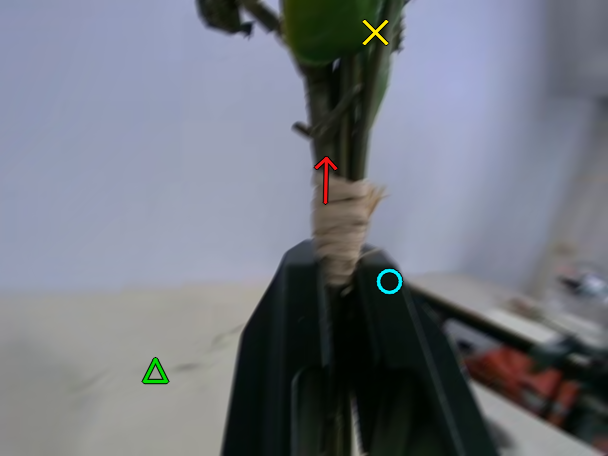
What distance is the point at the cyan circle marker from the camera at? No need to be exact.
73 millimetres
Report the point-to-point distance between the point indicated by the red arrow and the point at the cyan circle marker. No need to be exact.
28 millimetres
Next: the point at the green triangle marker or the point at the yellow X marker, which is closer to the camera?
the point at the yellow X marker
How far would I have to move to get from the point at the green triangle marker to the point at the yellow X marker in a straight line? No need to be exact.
449 millimetres
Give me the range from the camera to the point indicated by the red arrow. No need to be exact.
76 millimetres
